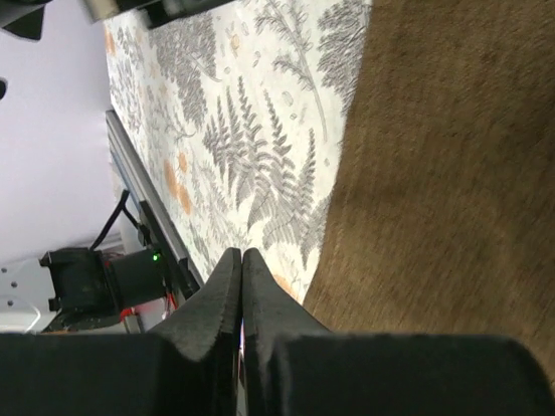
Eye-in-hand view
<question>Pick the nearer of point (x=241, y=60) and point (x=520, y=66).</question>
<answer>Point (x=520, y=66)</answer>
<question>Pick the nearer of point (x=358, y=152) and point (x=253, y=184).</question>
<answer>Point (x=358, y=152)</answer>
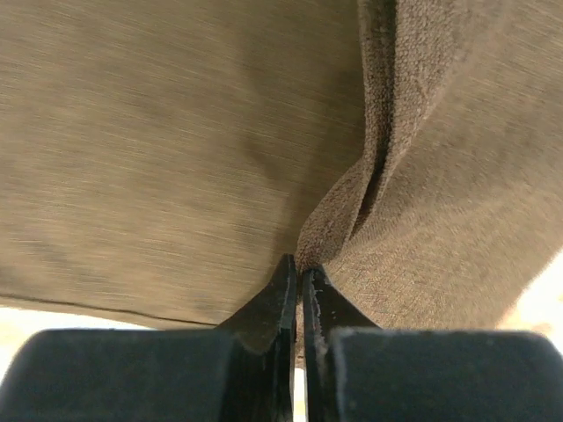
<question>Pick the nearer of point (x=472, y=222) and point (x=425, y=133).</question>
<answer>Point (x=425, y=133)</answer>
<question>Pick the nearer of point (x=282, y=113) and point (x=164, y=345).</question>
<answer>Point (x=164, y=345)</answer>
